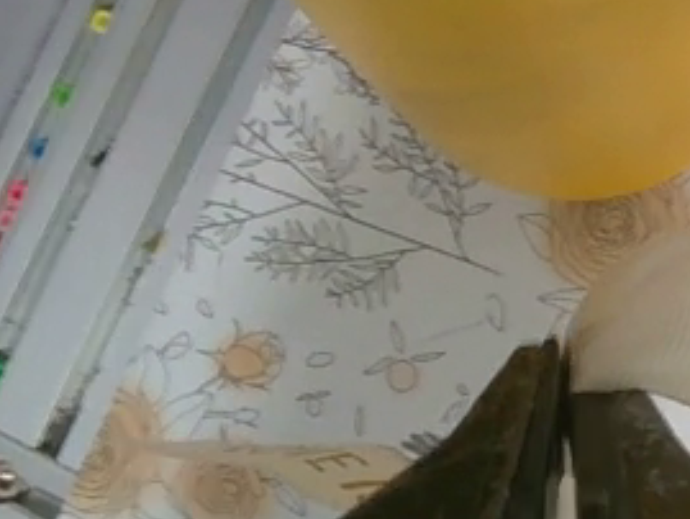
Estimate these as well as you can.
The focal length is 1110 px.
The camera sees pixel column 303, row 255 at a depth of 0.34 m.
The depth of pixel column 132, row 517 is 0.35 m.
The estimated depth of pixel column 162, row 443 from the camera is 0.35 m.
